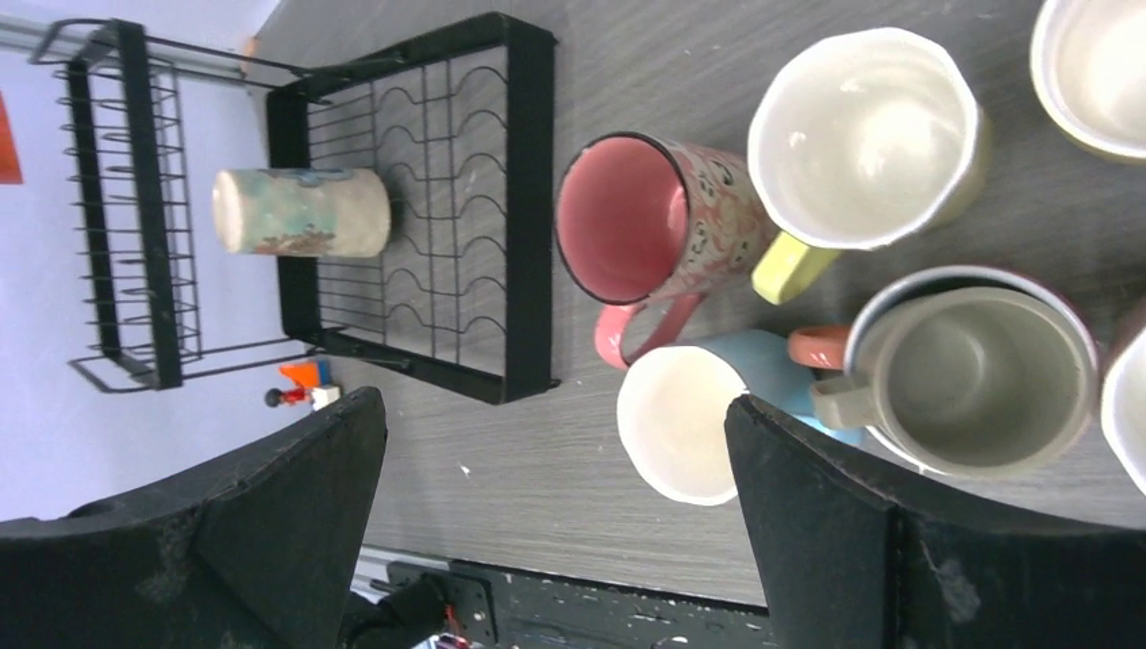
- Would you mind estimating how wide the mug seen at 296,212 is (cm)?
- 8.0 centimeters.
- What is the true 3D distance from the mug seen at 296,212 to the beige cup seen at 968,381 (cm)?
- 51.9 centimeters.
- Seen from the camera, which is farther off, the beige cup seen at 968,381 or the mug seen at 296,212?
- The mug.
